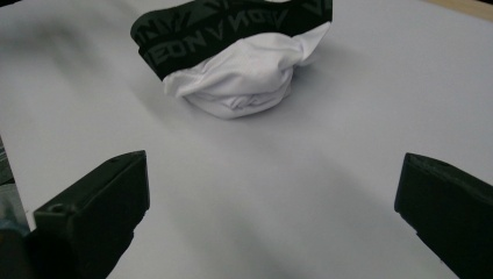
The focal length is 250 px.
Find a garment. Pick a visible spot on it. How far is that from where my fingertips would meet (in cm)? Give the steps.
Where the fingertips would meet: pixel (266, 154), depth ≈ 11.2 cm
Garment: pixel (244, 76), depth ≈ 19.1 cm
Ahead = object depth − fingertip depth = 19.1 − 11.2 = 7.9 cm
Right of the fingertips ≈ -1.0 cm
Down from the fingertips ≈ -5.4 cm
Distance = √(ahead² + right² + down²) = √(7.9² + (-1.0)² + (-5.4)²) = 9.6 cm
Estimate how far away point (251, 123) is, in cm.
23.2
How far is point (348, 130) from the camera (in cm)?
22.0
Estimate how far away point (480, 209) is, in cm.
6.2
